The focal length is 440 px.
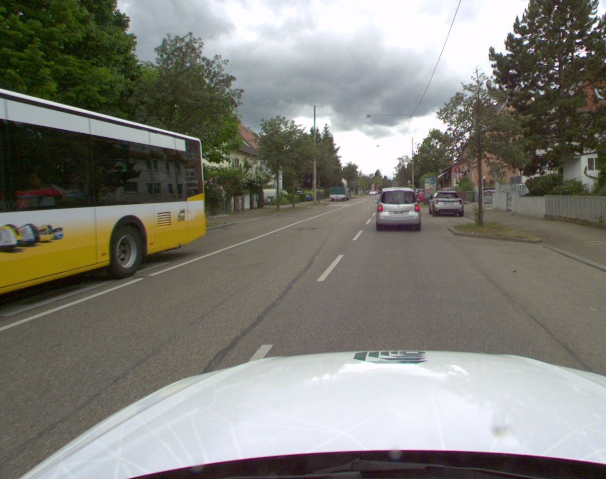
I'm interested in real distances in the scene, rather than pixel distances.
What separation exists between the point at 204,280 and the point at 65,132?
316 centimetres

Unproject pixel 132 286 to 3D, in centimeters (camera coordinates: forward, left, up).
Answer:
(823, 277, -73)

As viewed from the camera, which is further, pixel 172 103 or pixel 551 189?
pixel 551 189

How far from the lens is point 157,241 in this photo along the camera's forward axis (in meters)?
9.69

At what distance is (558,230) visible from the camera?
1300 cm

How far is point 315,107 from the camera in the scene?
150 ft

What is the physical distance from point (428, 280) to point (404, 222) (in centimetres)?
783

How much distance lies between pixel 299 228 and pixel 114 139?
10280mm

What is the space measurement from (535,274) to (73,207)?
775 cm

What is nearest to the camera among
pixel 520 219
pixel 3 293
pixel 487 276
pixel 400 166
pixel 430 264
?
pixel 3 293

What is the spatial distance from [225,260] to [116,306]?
3835 mm

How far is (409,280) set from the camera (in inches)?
285

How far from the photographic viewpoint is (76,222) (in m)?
7.43

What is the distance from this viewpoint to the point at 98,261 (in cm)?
789

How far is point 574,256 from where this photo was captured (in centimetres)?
901

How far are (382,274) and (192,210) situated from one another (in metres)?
5.28

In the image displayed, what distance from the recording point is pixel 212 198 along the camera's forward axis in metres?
12.1

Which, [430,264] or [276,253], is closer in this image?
[430,264]

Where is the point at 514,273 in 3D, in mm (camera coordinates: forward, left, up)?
(7522, -3880, -639)

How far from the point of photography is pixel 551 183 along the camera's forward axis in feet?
59.0

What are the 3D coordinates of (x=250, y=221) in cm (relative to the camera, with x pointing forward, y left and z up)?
(2391, 254, 101)

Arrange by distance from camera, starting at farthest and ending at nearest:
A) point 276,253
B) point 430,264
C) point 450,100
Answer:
1. point 450,100
2. point 276,253
3. point 430,264
